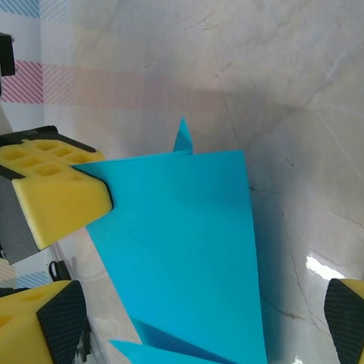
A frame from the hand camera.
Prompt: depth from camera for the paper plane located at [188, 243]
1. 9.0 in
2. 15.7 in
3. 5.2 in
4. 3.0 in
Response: 3. 5.2 in

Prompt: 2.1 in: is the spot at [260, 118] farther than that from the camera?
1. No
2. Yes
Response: 2. Yes

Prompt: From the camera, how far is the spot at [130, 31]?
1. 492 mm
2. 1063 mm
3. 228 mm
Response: 3. 228 mm

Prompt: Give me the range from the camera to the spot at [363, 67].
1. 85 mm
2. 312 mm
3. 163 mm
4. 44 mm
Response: 1. 85 mm

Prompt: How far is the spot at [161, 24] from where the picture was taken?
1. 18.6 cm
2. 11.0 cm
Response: 1. 18.6 cm

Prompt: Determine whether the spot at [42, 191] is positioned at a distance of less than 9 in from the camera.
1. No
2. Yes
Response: 2. Yes

